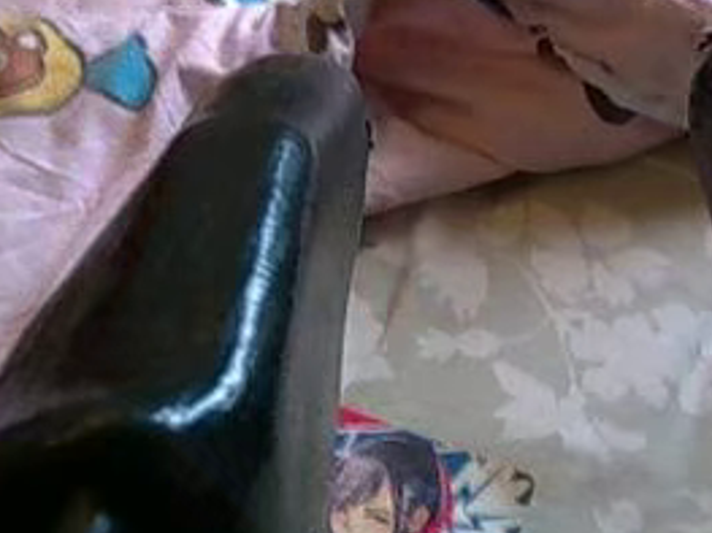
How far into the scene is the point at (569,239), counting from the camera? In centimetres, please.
55.1

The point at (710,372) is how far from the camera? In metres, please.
0.498

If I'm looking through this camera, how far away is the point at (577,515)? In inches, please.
17.6

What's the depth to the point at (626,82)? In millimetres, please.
544

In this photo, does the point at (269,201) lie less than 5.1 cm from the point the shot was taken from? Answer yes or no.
No.

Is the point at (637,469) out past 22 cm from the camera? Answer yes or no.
Yes.

